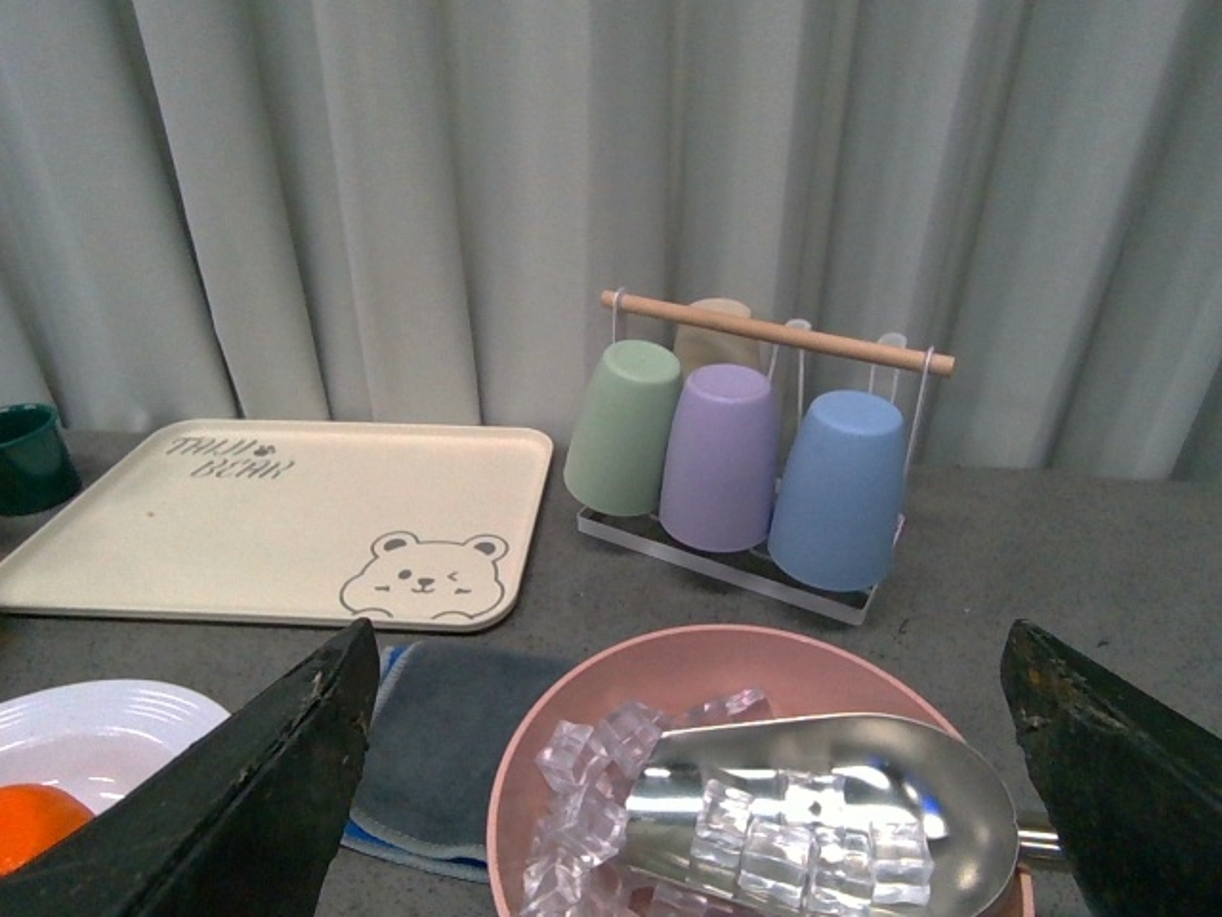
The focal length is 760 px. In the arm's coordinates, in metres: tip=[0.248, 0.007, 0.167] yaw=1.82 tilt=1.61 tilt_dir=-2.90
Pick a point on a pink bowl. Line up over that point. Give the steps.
Pink bowl: pixel (631, 700)
Going straight down, the gripper lands: below the image
Error right in the image ≈ -0.003 m
Error up in the image ≈ 0.190 m
Image right, in the arm's axes = (cos(yaw), sin(yaw)) = (cos(1.82), sin(1.82)) = (-0.247, 0.969)
Image up, in the arm's axes = (-sin(yaw), cos(yaw)) = (-0.969, -0.247)
Move = error right * image right + error up * image up = -0.003 * (-0.247, 0.969) + 0.190 * (-0.969, -0.247) = (-0.183, -0.050) m
Goal = tip + move = (0.248, 0.007) + (-0.183, -0.050) = (0.065, -0.043) m
Length of the move = sqrt((-0.183)^2 + (-0.050)^2) = 0.190 m
Lined up before moving (within 0.02 m)? 0.190 >= 0.02, so no
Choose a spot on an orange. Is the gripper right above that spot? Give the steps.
Orange: pixel (29, 822)
Going straight down, the gripper lands: below the image
Error right in the image ≈ -0.265 m
Error up in the image ≈ 0.139 m
Image right, in the arm's axes = (cos(yaw), sin(yaw)) = (cos(1.82), sin(1.82)) = (-0.247, 0.969)
Image up, in the arm's axes = (-sin(yaw), cos(yaw)) = (-0.969, -0.247)
Move = error right * image right + error up * image up = -0.265 * (-0.247, 0.969) + 0.139 * (-0.969, -0.247) = (-0.069, -0.291) m
Goal = tip + move = (0.248, 0.007) + (-0.069, -0.291) = (0.179, -0.284) m
Length of the move = sqrt((-0.069)^2 + (-0.291)^2) = 0.299 m
Lined up (within 0.02 m)? 0.299 >= 0.02, so no
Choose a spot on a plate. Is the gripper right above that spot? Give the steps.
Plate: pixel (86, 728)
Going straight down, the gripper lands: below the image
Error right in the image ≈ -0.301 m
Error up in the image ≈ 0.220 m
Image right, in the arm's axes = (cos(yaw), sin(yaw)) = (cos(1.82), sin(1.82)) = (-0.247, 0.969)
Image up, in the arm's axes = (-sin(yaw), cos(yaw)) = (-0.969, -0.247)
Move = error right * image right + error up * image up = -0.301 * (-0.247, 0.969) + 0.220 * (-0.969, -0.247) = (-0.139, -0.346) m
Goal = tip + move = (0.248, 0.007) + (-0.139, -0.346) = (0.109, -0.339) m
Length of the move = sqrt((-0.139)^2 + (-0.346)^2) = 0.373 m
Lined up (within 0.02 m)? 0.373 >= 0.02, so no
